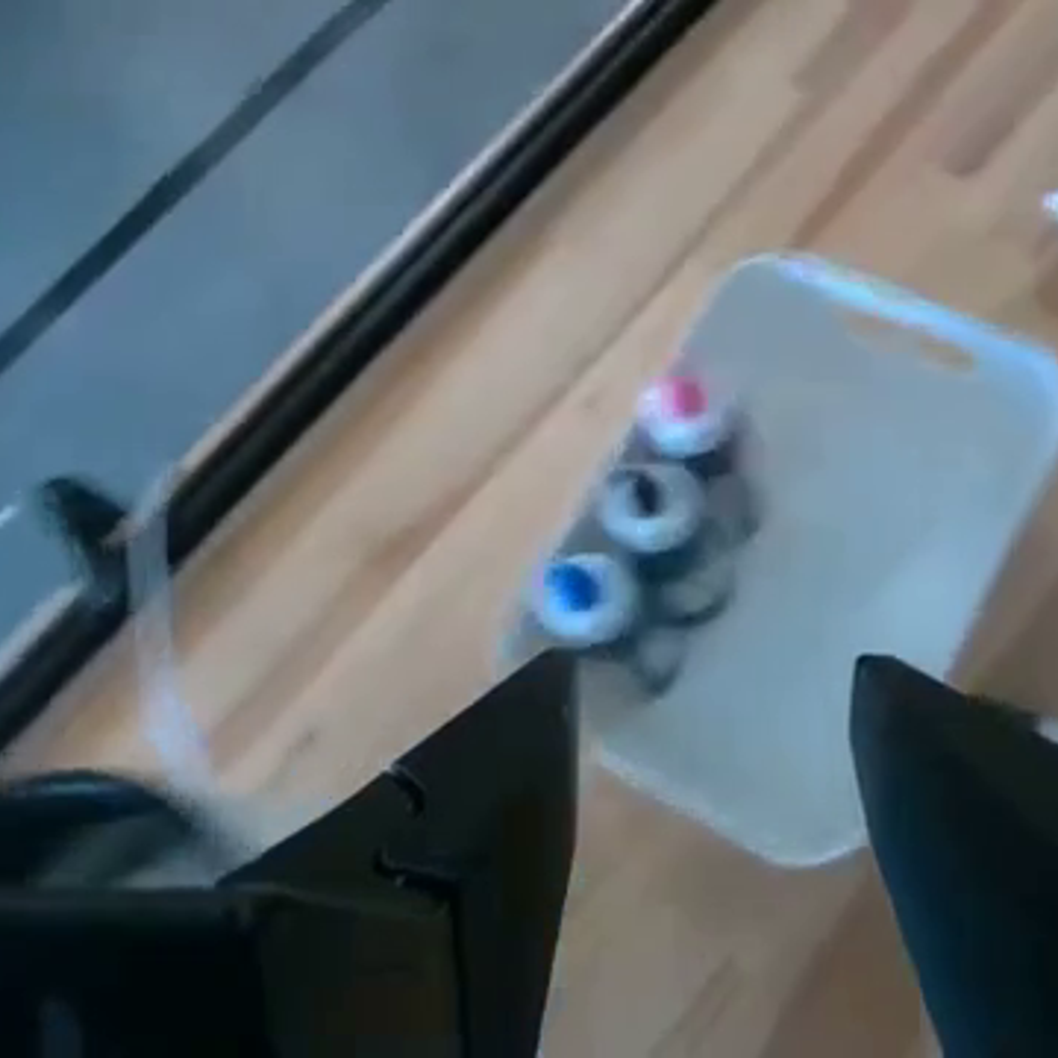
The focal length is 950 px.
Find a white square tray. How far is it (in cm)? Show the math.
Position in the image: (909, 407)
Edges: (665, 800), (925, 303)
Size in pixels = √((925 − 665)² + (800 − 303)²) = 561 px
Actual size ≈ 21.4 cm
Depth = focal length × actual size ÷ size in pixels = 950 × 21.4 ÷ 561 = 36.2 cm
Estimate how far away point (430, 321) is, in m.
0.49
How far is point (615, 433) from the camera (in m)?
0.44
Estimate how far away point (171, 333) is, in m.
1.70
